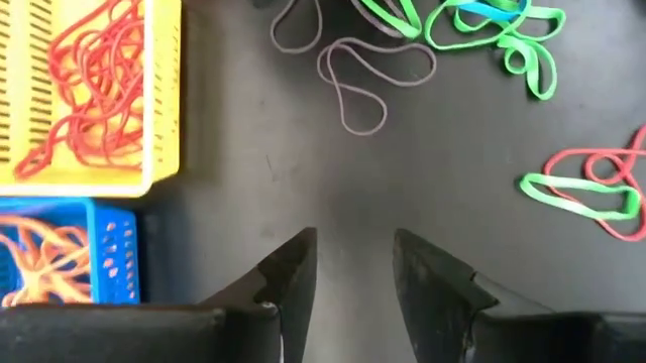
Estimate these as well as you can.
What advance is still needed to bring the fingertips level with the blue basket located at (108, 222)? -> 2.9 in
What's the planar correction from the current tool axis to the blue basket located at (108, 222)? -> Left by 5.4 in / down by 1.2 in
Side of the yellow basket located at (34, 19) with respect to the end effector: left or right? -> Left
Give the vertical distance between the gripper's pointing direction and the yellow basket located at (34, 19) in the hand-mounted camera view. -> Up by 3.4 in
